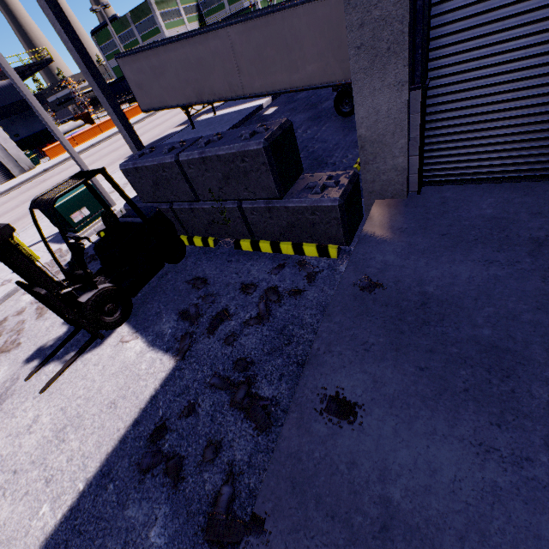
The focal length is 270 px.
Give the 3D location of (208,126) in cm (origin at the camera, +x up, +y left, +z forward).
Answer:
(826, 371, 1532)

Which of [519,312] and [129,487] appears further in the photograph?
[129,487]

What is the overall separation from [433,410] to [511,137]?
3.72 metres

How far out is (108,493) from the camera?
2.95 m

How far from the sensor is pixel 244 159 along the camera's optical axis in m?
4.38

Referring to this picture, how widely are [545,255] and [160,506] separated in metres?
4.79

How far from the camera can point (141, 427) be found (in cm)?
340

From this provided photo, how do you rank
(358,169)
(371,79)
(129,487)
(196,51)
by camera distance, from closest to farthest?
(129,487) < (371,79) < (358,169) < (196,51)

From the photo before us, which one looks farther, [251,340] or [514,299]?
[251,340]

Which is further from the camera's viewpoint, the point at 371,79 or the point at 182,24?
the point at 182,24

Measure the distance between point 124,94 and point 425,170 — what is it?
306 ft

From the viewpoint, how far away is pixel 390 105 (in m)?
3.67

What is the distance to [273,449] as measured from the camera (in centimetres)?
278

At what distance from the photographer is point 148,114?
3108cm

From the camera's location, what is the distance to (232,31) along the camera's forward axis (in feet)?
37.5

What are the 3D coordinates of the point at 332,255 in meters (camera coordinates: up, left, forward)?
(0.32, -0.96, 4.54)

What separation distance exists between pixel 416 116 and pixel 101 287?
552 centimetres

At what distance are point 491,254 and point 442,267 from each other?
0.56m

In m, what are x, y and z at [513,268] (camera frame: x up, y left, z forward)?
(0.07, -2.60, 2.99)

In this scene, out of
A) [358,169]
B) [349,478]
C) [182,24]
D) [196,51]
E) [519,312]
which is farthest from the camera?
[182,24]

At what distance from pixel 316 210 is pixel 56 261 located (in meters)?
4.66

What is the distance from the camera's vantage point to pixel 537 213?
344 centimetres

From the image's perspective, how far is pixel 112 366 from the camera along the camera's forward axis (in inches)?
169
